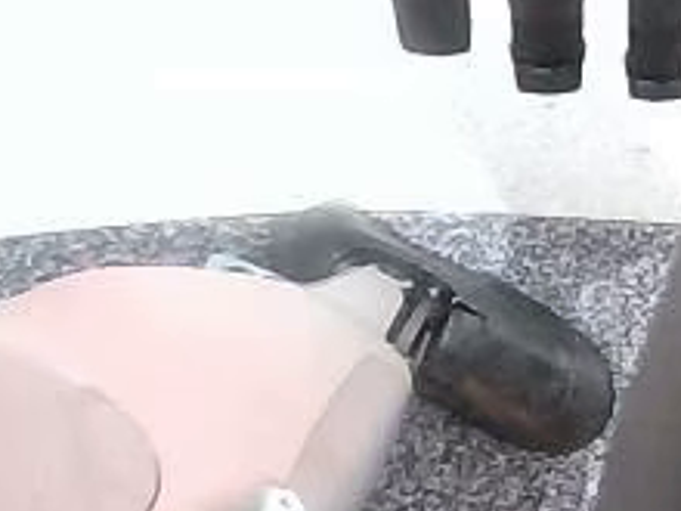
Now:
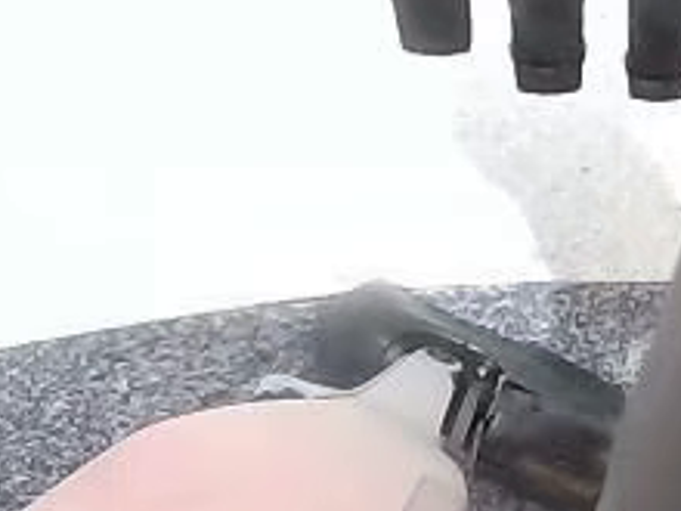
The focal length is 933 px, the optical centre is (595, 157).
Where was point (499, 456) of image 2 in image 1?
[445, 377]
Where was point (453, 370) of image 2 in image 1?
[404, 286]
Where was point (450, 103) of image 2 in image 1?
hidden
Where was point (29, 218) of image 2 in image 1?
out of view
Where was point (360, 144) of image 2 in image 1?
[324, 63]
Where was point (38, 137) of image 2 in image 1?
out of view
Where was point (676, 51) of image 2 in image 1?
on the gripper
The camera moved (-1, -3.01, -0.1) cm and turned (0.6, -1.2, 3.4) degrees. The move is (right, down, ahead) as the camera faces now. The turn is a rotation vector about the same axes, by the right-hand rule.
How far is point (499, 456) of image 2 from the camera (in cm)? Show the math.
Match in image 1: (445, 377)
Lens distortion: small
Without the rotation = (445, 377) rotated by (-0.6, 1.2, -3.4) degrees = (478, 395)
Disparity in y = 395 - 456 = -61 px
Pixels from centre = 395 - 157 = 238 px
Depth = (focal length · move down - pixels from centre · move ahead) / disparity = (933 · (-3.01) - 238 · (-0.1)) / (-61) = (-2808.33 - (-23.8)) / (-61) = -2784.53 / (-61) = 45.6 cm
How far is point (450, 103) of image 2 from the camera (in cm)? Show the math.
Match in image 1: hidden, so can't triangulate
Depth by eye ≈ 51.5 cm
